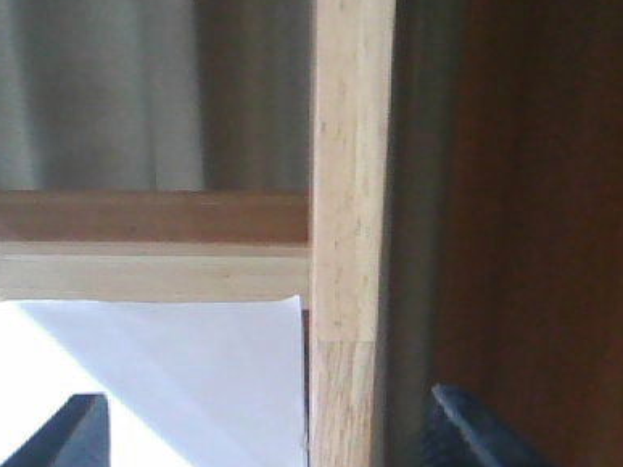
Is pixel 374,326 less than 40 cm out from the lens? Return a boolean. true
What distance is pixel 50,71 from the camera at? 57.5 cm
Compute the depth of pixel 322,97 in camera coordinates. 16.3 cm
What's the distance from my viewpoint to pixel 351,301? 18.6 cm
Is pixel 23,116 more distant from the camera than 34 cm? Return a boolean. true
